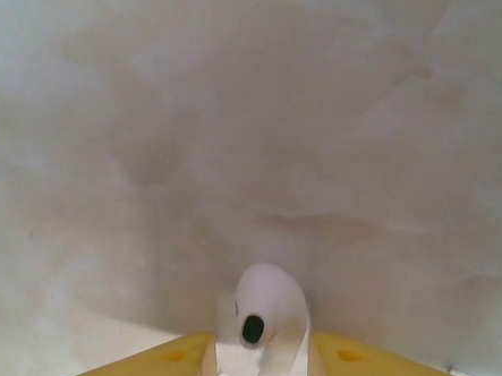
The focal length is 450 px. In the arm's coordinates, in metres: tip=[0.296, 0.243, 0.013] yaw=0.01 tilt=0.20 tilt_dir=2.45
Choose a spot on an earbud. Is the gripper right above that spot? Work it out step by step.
Earbud: pixel (271, 305)
Spot straight below the gripper: (263, 352)
Gap right in the picture ~ 0.002 m
Gap up in the picture ~ 0.013 m
Picture right, in the arm's axes = (cos(yaw), sin(yaw)) = (cos(0.01), sin(0.01)) = (1.000, 0.010)
Picture up, in the arm's axes = (-sin(yaw), cos(yaw)) = (-0.010, 1.000)
Move = gap right * picture right + gap up * picture up = 0.002 * (1.000, 0.010) + 0.013 * (-0.010, 1.000) = (0.002, 0.013) m
Target = tip + move = (0.296, 0.243) + (0.002, 0.013) = (0.298, 0.256) m
Distance to move = sqrt(0.002**2 + 0.013**2) = 0.013 m
Lined up (within 0.02 m)? 0.013 < 0.02, so yes
